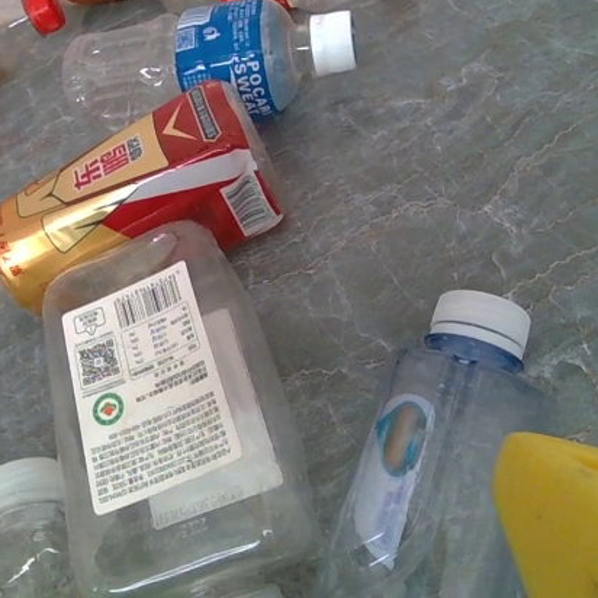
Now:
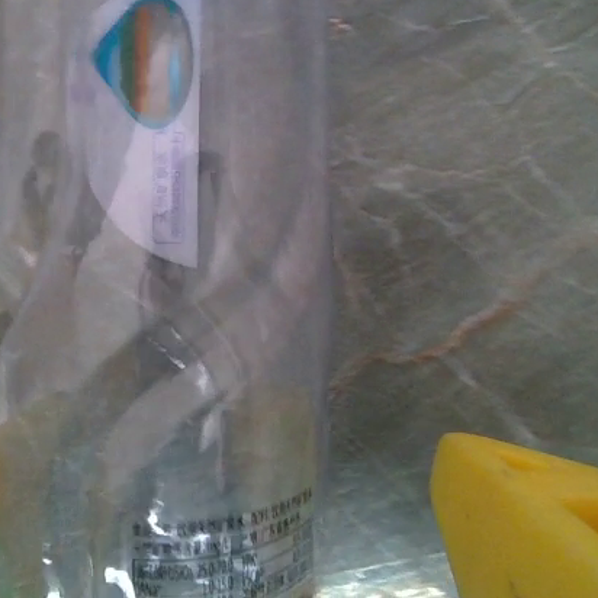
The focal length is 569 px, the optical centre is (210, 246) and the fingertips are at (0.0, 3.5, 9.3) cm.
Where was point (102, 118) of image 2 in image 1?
[370, 462]
